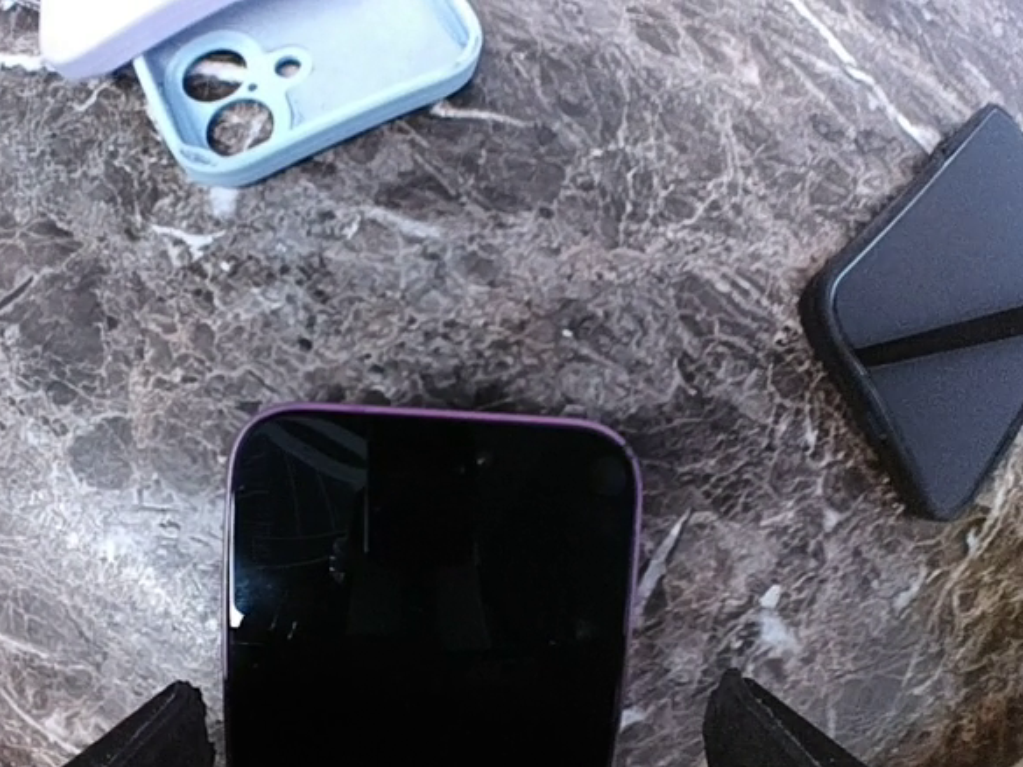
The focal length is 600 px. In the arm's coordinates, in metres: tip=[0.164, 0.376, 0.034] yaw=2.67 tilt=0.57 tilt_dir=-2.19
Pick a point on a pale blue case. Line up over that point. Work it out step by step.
Pale blue case: pixel (372, 58)
Going straight down, the gripper lands at: (460, 723)
Gap right in the picture ≈ -0.018 m
Gap up in the picture ≈ 0.139 m
Picture right, in the arm's axes = (cos(yaw), sin(yaw)) = (cos(2.67), sin(2.67)) = (-0.891, 0.454)
Picture up, in the arm's axes = (-sin(yaw), cos(yaw)) = (-0.454, -0.891)
Move = gap right × picture right + gap up × picture up = -0.018 × (-0.891, 0.454) + 0.139 × (-0.454, -0.891) = (-0.047, -0.132) m
Target = tip + move = (0.164, 0.376) + (-0.047, -0.132) = (0.117, 0.244) m
Distance to move = √((-0.047)² + (-0.132)²) = 0.140 m
Lined up already (within 0.02 m)? 0.140 ≥ 0.02, so no
